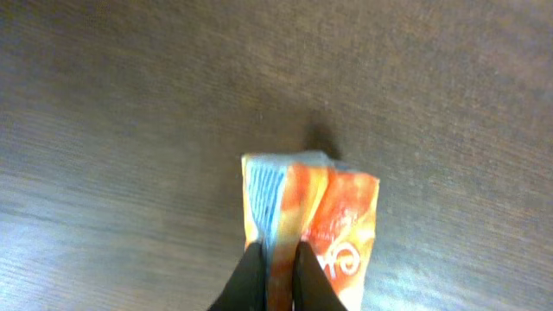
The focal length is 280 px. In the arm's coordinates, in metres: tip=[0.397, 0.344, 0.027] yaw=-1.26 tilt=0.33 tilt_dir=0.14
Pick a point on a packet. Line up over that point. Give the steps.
Packet: at (309, 198)
Going straight down, the gripper lands at: (273, 257)
Offset right in the picture ≈ 0.011 m
Offset up in the picture ≈ 0.022 m
Picture right, in the arm's axes = (cos(yaw), sin(yaw)) = (cos(-1.26), sin(-1.26)) = (0.306, -0.952)
Picture up, in the arm's axes = (-sin(yaw), cos(yaw)) = (0.952, 0.306)
Move = offset right · picture right + offset up · picture up = 0.011 · (0.306, -0.952) + 0.022 · (0.952, 0.306) = (0.024, -0.004) m
Goal = tip + move = (0.397, 0.344) + (0.024, -0.004) = (0.421, 0.340) m
Length of the move = √(0.024² + (-0.004)²) = 0.024 m
Lined up to begin with (within 0.02 m)? 0.024 ≥ 0.02, so no
